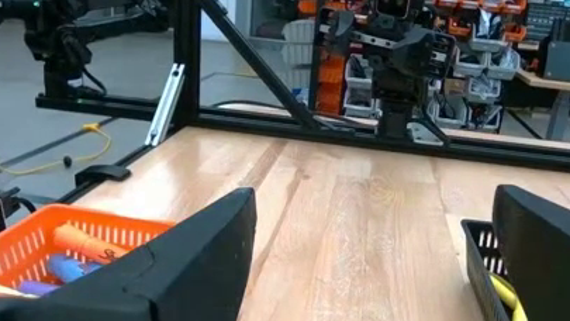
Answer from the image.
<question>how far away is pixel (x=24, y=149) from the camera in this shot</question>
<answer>9.2 feet</answer>
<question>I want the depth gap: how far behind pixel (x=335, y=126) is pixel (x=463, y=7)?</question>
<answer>4.3 feet</answer>
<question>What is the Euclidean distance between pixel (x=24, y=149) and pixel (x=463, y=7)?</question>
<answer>8.5 feet</answer>
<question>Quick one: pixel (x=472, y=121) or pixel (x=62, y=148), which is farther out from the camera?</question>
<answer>pixel (x=62, y=148)</answer>
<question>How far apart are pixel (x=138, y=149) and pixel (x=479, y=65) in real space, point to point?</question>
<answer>6.2 feet</answer>
